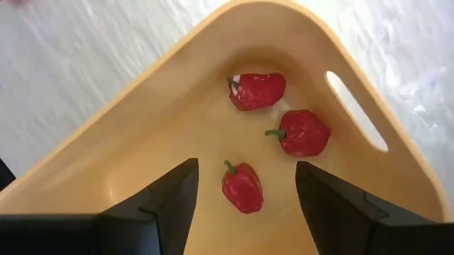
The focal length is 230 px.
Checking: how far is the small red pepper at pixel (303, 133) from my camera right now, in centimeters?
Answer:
16.0 centimeters, roughly.
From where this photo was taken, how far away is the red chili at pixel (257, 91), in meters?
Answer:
Roughly 0.148 meters from the viewpoint.
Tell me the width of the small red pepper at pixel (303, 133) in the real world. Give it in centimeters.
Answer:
Roughly 3.7 centimeters.
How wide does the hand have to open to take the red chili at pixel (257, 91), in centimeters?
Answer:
2.3 centimeters, roughly.
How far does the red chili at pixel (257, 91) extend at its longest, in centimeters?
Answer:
That's around 3.7 centimeters.
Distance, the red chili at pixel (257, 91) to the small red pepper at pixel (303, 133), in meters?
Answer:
About 0.045 meters, straight-line.
